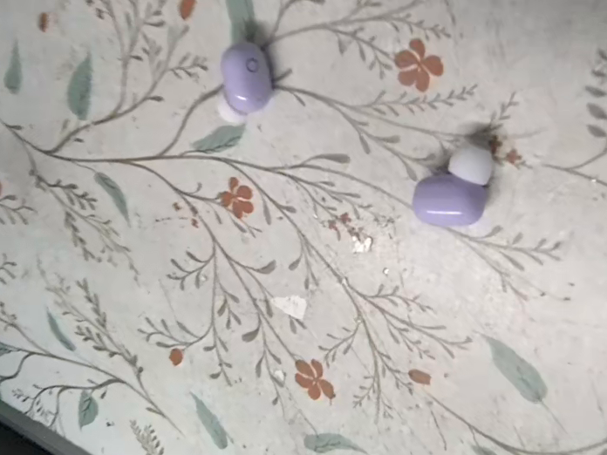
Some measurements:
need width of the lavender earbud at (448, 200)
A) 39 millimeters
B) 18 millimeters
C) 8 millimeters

B

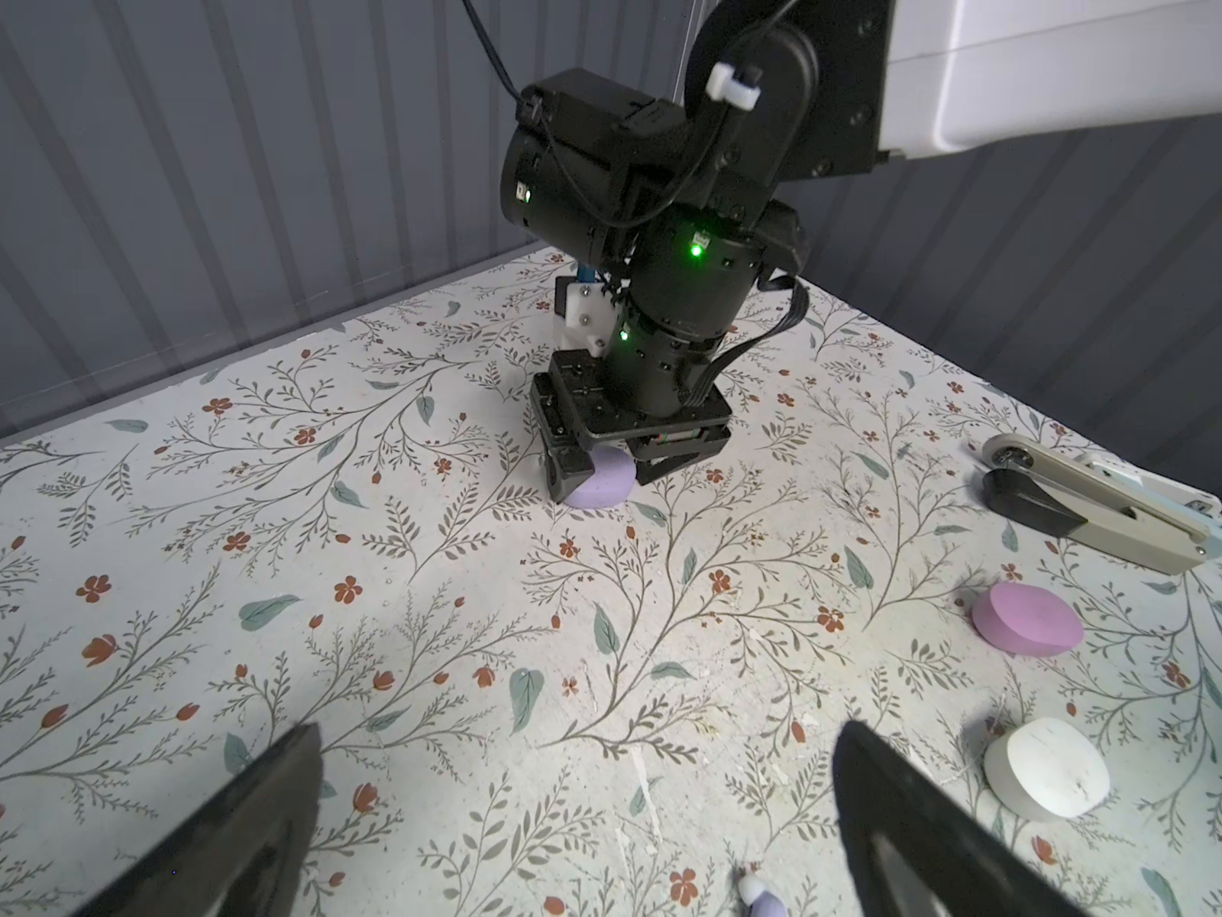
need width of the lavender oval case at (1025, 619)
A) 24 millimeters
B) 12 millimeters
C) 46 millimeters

C

